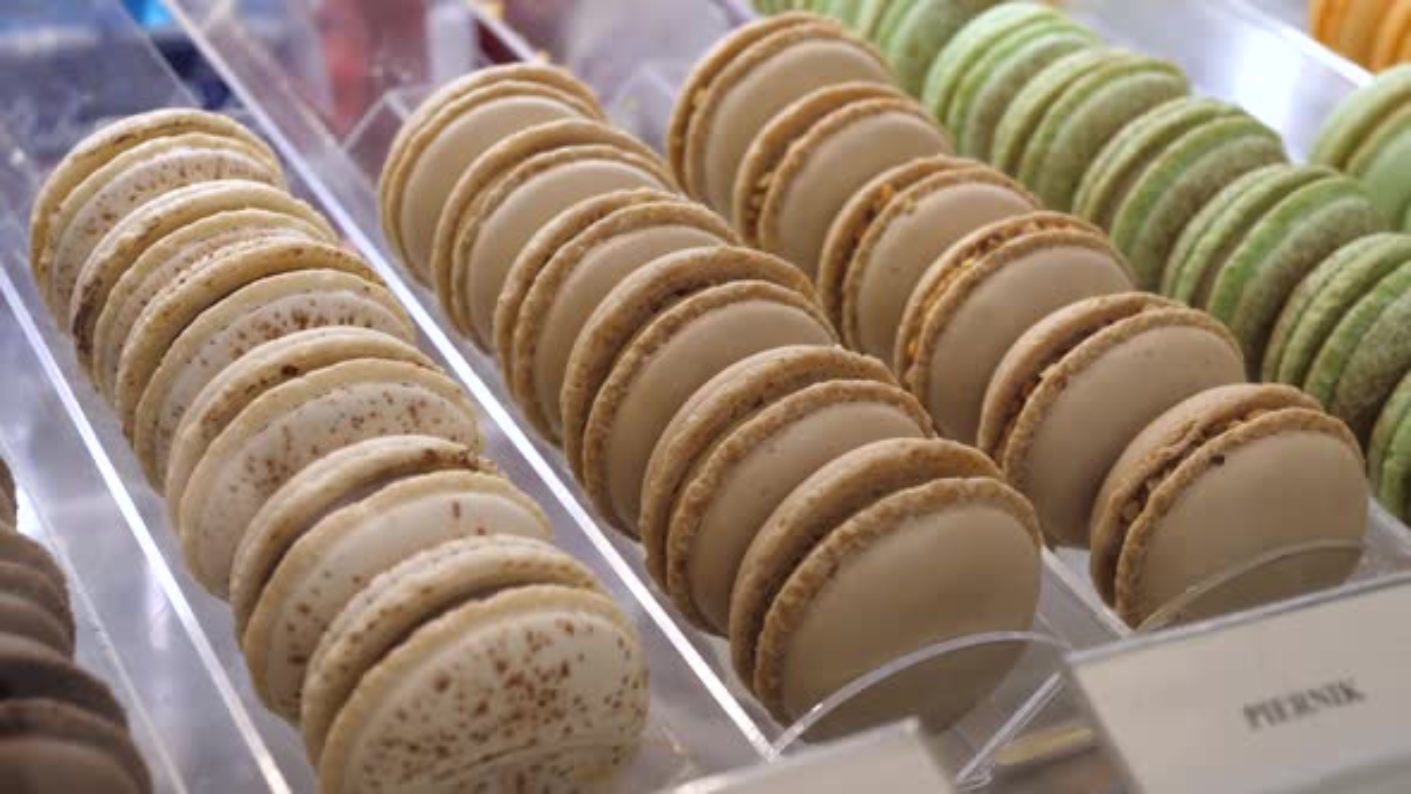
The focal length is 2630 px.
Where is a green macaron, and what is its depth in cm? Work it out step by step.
Pixel: (1287, 257)
Edges: (1225, 324), (1354, 180)
Span in the image = √((1354 - 1225)² + (324 - 180)²) = 193 px
True span ≈ 3.3 cm
Distance from the camera = focal length × true span / span in the image = 2630 × 3.3 / 193 = 45.0 cm
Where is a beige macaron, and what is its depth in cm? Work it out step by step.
Pixel: (302, 443)
Edges: (178, 522), (434, 371)
Span in the image = √((434 - 178)² + (522 - 371)²) = 297 px
True span ≈ 4.3 cm
Distance from the camera = focal length × true span / span in the image = 2630 × 4.3 / 297 = 38.1 cm
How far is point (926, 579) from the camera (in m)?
0.372
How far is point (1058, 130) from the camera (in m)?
0.490
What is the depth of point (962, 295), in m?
0.424
